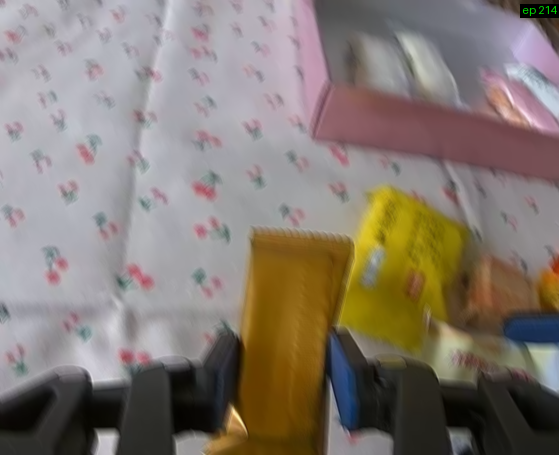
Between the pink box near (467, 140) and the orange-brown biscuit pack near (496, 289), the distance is 11 cm.
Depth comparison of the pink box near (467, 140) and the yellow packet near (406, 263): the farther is the pink box.
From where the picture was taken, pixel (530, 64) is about 42 cm away.
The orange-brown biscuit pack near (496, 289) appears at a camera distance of 23 cm.
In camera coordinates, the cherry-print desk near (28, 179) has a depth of 24 cm.
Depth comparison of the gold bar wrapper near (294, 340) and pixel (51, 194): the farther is pixel (51, 194).
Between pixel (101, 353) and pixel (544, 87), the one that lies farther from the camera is pixel (544, 87).
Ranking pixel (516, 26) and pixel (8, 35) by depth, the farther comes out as pixel (516, 26).
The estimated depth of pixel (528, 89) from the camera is 35 cm.
